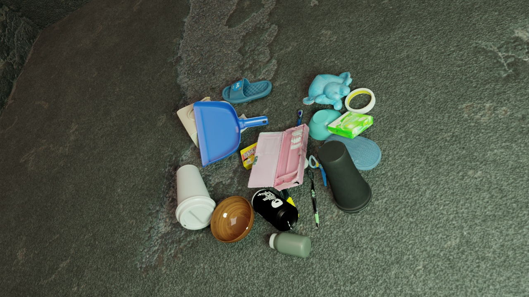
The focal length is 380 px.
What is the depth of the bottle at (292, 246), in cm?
105.0
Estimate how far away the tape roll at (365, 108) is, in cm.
121.7
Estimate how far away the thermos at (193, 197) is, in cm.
128.2
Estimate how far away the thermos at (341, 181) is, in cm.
99.6
